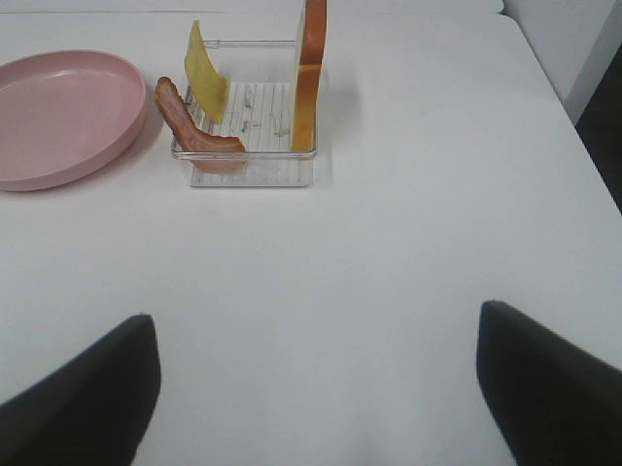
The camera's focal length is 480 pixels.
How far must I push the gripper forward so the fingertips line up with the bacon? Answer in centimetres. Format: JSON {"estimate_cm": 34.9}
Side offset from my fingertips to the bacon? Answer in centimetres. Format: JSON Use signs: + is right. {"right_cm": -10.5}
